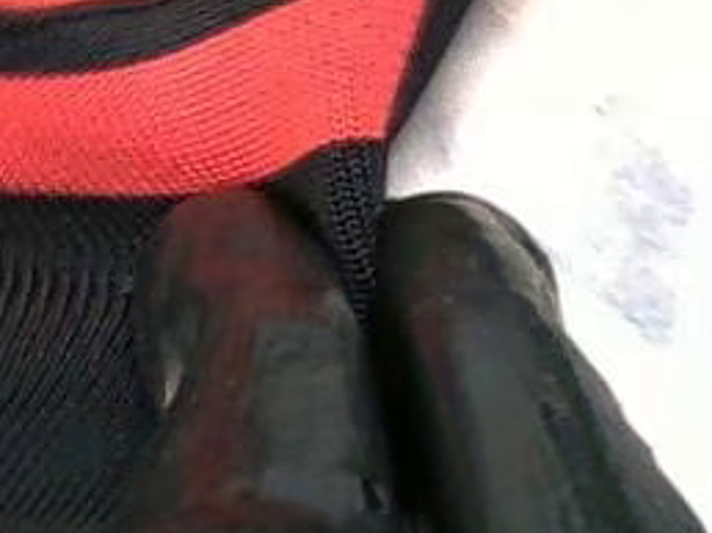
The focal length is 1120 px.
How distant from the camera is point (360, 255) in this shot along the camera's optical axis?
81 millimetres

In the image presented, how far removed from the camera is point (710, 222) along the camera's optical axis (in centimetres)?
76.5

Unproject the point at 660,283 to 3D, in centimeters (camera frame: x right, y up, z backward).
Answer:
(19.7, -0.8, -77.1)

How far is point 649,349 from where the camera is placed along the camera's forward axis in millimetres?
771

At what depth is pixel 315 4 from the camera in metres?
0.089

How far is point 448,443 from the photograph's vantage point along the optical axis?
75mm

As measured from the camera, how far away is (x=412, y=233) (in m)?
0.081

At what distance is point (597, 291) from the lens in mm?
782

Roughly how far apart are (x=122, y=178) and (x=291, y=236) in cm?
1.9

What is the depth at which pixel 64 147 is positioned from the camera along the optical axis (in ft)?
0.296

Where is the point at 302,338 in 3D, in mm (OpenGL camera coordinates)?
(-4, -5, -75)

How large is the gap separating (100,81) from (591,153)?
72.4 cm

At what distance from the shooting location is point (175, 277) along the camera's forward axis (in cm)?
8.0

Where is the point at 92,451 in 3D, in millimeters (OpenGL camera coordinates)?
(-23, -16, -98)
